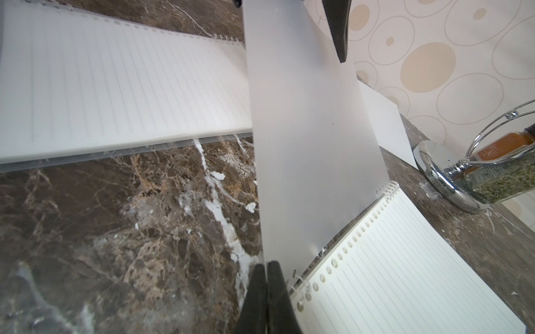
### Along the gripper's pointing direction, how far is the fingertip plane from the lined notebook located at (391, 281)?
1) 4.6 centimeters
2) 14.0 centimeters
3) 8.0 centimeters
1

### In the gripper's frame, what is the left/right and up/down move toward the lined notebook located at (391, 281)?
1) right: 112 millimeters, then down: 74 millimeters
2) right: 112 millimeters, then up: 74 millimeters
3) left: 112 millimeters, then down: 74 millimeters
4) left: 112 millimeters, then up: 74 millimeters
1

